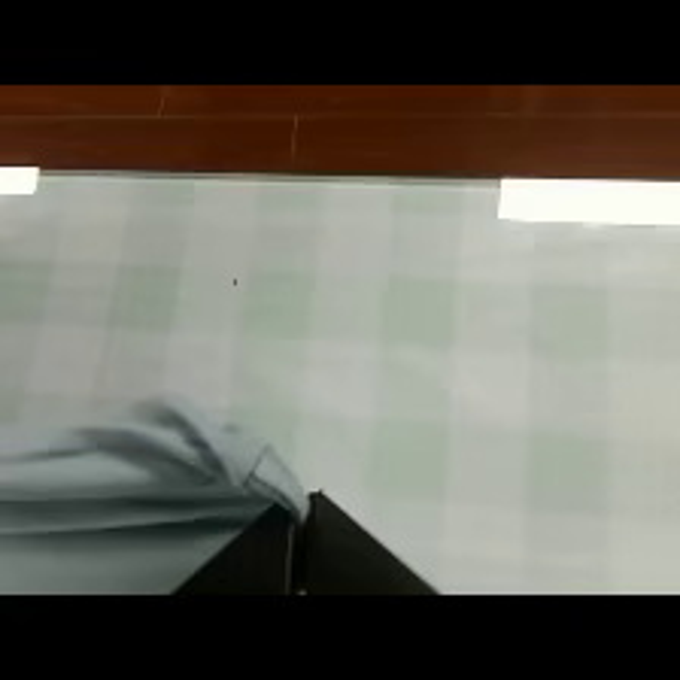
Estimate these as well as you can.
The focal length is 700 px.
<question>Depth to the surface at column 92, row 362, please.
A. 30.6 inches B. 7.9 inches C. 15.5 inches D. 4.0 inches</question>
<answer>C. 15.5 inches</answer>
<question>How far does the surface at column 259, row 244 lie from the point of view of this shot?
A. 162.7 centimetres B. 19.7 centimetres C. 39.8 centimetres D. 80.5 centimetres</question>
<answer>C. 39.8 centimetres</answer>
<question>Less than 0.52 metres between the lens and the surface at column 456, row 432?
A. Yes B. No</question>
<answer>A. Yes</answer>
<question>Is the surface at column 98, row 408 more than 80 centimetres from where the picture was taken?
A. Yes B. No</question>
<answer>B. No</answer>
